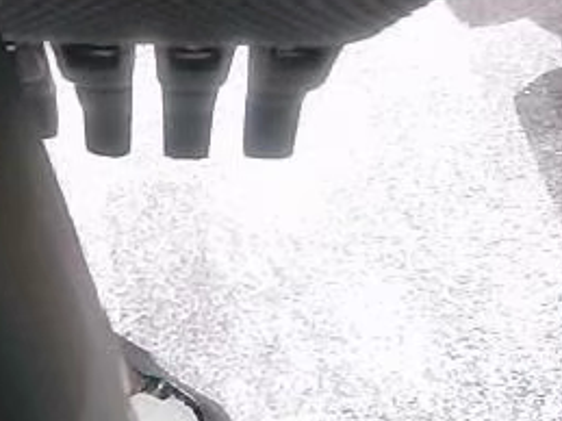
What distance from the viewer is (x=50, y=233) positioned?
0.069 metres

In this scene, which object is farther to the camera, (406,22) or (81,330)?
(406,22)

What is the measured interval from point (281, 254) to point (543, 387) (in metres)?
0.265

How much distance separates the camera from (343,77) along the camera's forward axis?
2.202 feet

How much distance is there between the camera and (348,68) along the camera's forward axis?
0.674 m

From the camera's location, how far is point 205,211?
0.624 meters

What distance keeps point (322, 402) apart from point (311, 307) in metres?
0.086

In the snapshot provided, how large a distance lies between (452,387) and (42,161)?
2.075 feet

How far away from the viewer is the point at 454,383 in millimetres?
653

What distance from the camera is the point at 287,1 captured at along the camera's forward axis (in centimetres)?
7.3

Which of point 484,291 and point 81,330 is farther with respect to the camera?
point 484,291

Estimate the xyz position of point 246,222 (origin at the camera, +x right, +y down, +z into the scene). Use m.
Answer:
(-0.034, 0.011, 0.631)

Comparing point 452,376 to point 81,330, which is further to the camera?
point 452,376

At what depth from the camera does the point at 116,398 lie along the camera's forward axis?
8.4cm

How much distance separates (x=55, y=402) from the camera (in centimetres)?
7.2

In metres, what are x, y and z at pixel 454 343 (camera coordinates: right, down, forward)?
(0.155, 0.123, 0.658)

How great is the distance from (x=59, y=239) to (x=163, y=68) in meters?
0.054

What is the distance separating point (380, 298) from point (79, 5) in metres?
0.602

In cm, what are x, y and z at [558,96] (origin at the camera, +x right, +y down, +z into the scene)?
(26.2, -11.2, 71.4)

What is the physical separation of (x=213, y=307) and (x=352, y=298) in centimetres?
13.0

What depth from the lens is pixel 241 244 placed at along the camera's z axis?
0.627 meters
